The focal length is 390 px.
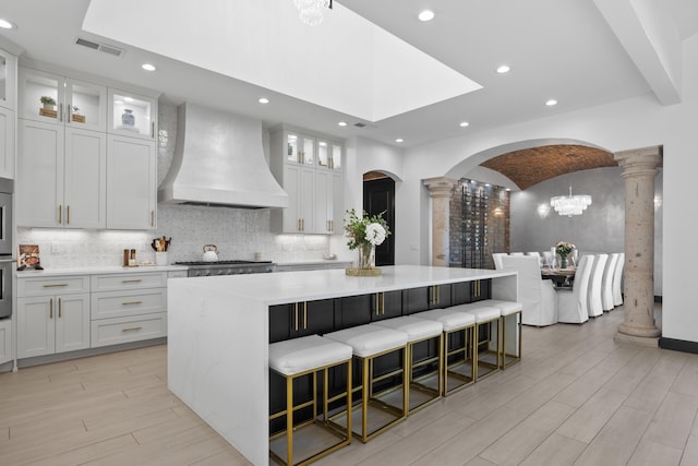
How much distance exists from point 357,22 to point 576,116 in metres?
3.22

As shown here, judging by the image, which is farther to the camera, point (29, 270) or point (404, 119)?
point (404, 119)

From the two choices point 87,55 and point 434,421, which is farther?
point 87,55

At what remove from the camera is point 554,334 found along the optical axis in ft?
16.5

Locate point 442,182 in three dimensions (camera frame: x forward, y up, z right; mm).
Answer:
(6848, 873, 1623)

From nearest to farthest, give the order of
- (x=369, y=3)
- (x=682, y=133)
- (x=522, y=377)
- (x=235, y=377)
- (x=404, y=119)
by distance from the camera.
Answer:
(x=235, y=377), (x=369, y=3), (x=522, y=377), (x=682, y=133), (x=404, y=119)

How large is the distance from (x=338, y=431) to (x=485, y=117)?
15.2 feet

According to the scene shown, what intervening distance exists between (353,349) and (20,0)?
3505mm

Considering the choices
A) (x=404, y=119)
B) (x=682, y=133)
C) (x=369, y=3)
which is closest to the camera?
(x=369, y=3)

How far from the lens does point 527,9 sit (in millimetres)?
2975

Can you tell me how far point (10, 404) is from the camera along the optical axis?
9.34 ft

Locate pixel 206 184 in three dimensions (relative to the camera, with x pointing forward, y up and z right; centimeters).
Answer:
(486, 59, -176)

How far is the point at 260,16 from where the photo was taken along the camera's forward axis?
4.44 m

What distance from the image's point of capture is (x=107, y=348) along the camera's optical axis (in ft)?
13.7

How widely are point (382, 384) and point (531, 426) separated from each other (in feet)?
3.53

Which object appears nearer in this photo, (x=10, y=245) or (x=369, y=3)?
(x=369, y=3)

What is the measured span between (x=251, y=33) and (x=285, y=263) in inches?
117

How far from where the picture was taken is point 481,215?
9.49m

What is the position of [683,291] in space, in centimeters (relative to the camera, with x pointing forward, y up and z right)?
(435, -65, 369)

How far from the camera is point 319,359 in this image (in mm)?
2123

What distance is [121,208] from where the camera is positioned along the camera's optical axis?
4426 millimetres

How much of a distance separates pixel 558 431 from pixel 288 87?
4244mm

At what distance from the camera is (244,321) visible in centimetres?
209
